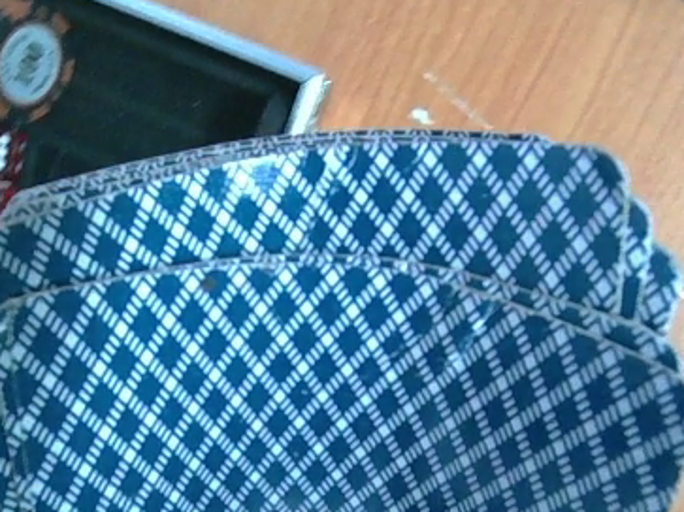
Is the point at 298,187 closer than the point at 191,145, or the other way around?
the point at 298,187

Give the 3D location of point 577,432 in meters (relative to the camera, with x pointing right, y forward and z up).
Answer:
(0.019, 0.061, -0.015)

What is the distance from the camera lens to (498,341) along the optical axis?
2.43 inches

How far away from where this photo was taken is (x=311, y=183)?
62 mm

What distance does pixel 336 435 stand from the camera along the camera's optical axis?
0.207 feet

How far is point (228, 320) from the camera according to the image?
60 millimetres

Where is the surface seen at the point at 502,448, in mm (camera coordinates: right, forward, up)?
(14, 62, -16)

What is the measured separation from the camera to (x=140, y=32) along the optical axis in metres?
0.24

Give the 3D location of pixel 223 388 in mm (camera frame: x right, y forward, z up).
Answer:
(-10, 61, -11)

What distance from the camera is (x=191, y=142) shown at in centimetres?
25.6

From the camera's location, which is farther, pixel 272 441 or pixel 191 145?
pixel 191 145

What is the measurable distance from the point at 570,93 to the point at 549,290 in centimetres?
20.6

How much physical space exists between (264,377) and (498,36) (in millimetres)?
217

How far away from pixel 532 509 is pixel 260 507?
0.02m

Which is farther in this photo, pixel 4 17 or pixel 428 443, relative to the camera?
pixel 4 17

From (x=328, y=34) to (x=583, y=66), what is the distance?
85 mm

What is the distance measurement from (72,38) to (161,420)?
0.23 m

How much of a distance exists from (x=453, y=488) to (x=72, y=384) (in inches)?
1.31

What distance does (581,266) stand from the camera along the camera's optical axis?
0.206ft

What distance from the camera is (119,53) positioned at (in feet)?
0.84

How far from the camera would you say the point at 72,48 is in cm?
25.9
